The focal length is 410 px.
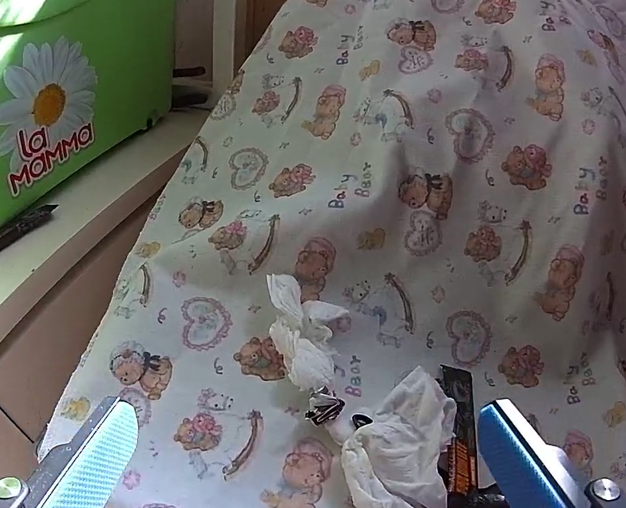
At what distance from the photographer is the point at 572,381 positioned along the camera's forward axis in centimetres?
23.2

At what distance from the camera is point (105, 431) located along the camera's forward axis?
8.7 centimetres

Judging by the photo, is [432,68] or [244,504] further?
[432,68]

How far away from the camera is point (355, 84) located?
0.285 metres

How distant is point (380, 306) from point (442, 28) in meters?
0.214

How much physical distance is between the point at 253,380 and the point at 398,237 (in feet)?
0.419

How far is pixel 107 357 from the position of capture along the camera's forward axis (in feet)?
0.704

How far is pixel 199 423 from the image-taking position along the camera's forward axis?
0.650 ft

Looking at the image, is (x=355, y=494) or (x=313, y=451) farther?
(x=313, y=451)

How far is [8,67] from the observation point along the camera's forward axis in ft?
0.678

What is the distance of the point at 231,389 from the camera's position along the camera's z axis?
217 mm

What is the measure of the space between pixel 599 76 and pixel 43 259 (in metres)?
0.417

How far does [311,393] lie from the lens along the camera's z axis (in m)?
0.219

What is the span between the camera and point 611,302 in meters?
0.242

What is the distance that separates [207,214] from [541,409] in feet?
0.888

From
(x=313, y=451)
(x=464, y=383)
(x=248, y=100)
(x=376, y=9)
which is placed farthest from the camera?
(x=248, y=100)

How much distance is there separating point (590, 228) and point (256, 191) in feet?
0.757

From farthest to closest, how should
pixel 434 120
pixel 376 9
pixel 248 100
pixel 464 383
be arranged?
1. pixel 248 100
2. pixel 376 9
3. pixel 434 120
4. pixel 464 383

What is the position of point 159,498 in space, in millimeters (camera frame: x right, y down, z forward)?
(-74, 117, 161)

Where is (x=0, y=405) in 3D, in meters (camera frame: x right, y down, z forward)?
(-0.236, 0.109, 0.226)

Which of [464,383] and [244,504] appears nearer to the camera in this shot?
[244,504]

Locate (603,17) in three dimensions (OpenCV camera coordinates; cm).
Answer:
(24.6, -20.7, 23.9)

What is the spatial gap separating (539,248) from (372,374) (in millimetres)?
135
